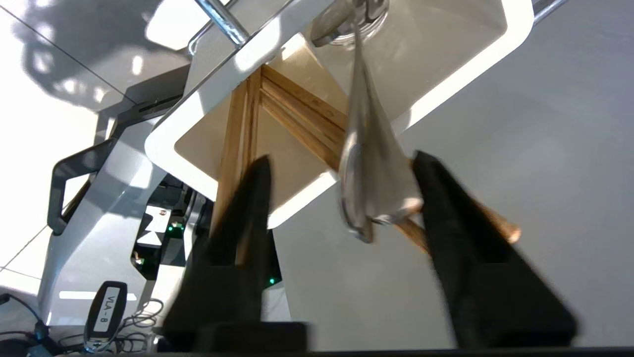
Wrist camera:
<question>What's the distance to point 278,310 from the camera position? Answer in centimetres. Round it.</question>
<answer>81 cm</answer>
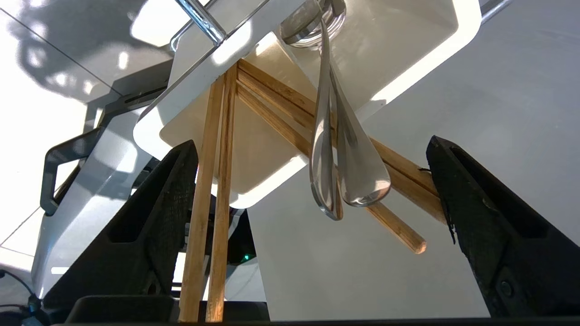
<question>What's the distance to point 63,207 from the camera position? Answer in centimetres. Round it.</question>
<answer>55 cm</answer>
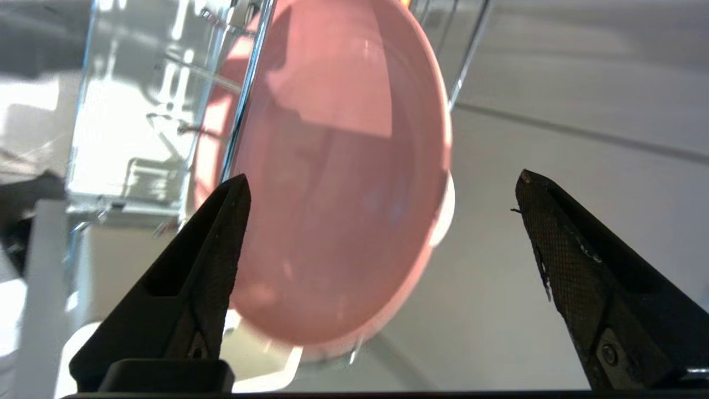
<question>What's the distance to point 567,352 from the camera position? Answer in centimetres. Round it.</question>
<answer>31 cm</answer>
